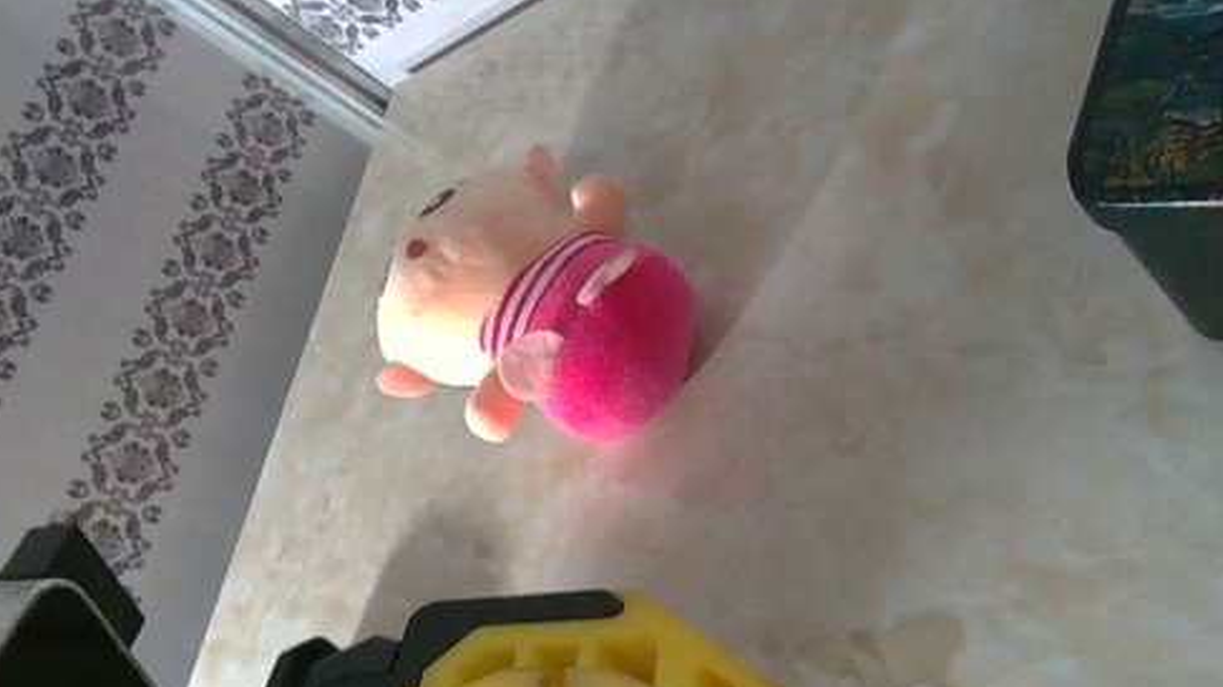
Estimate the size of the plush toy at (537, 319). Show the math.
Physical span ≈ 12.9 cm
Opposite edges: (483, 438), (603, 178)
Span in the image = √((603 − 483)² + (438 − 178)²) = 286 px
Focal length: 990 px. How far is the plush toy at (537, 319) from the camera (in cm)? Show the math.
Distance from the camera = focal length × physical span ÷ span in the image = 990 × 12.9 ÷ 286 = 44.7 cm
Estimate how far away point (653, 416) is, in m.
0.43
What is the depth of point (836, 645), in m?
0.33
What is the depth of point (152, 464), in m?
0.74
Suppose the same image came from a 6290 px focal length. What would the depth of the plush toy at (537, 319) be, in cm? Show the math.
Distance from the camera = focal length × physical span ÷ span in the image = 6290 × 12.9 ÷ 286 = 283.7 cm
